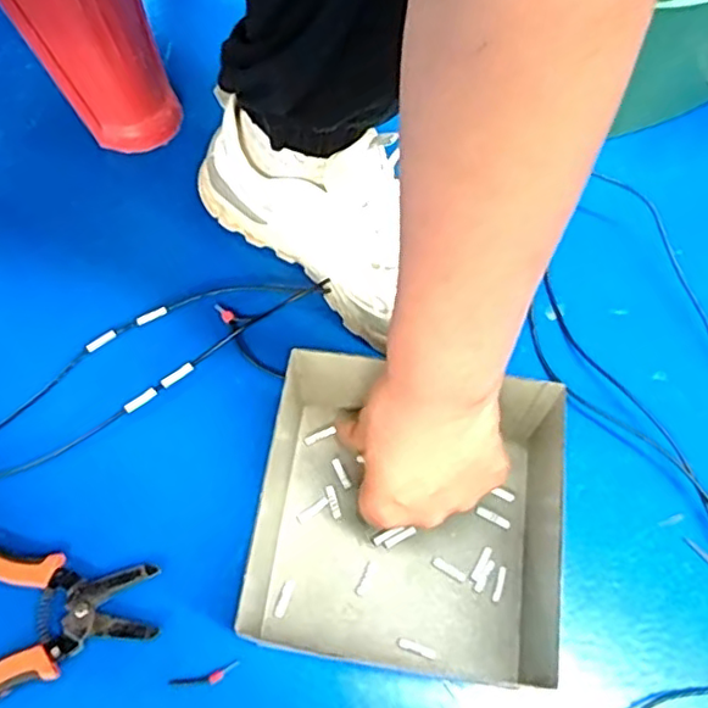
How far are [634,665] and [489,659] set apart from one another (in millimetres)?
83

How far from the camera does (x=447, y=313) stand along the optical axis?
29.2 centimetres

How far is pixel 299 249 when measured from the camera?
50.0cm

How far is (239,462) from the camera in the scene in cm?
46.6

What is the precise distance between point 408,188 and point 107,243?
33.9cm

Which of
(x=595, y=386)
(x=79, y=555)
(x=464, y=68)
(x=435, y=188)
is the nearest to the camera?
(x=464, y=68)

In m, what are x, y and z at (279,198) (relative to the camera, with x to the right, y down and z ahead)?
(-0.048, -0.100, 0.456)

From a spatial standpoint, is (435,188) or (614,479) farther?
(614,479)

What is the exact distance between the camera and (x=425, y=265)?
11.36 inches

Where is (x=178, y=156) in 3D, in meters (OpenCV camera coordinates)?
(-0.144, -0.162, 0.579)

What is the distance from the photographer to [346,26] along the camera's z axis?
0.313m

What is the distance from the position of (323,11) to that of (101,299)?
0.287 meters

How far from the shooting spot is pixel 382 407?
362 millimetres

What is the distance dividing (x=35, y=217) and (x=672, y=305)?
0.480 meters

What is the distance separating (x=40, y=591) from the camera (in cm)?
42.3

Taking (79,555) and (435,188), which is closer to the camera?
(435,188)

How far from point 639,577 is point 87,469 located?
1.152 ft

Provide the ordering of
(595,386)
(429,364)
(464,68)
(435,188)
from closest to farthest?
(464,68) < (435,188) < (429,364) < (595,386)

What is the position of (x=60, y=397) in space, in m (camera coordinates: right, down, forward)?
(-0.200, 0.030, 0.482)

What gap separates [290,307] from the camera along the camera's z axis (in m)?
0.511

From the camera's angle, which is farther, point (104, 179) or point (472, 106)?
point (104, 179)

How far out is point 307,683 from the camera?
0.412 metres

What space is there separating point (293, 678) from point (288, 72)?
0.332 m
